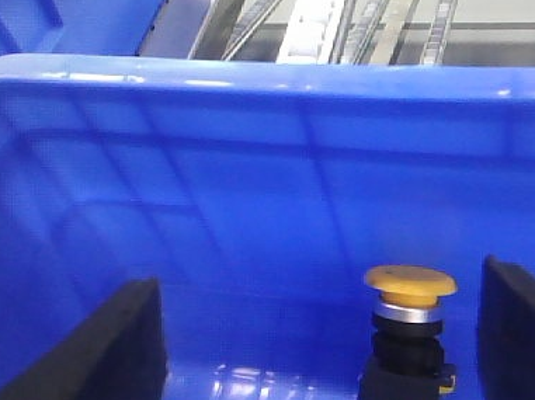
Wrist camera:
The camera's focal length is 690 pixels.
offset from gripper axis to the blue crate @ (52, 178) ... left: 10.9 cm, then down: 4.8 cm
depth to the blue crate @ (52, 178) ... 29.0 cm
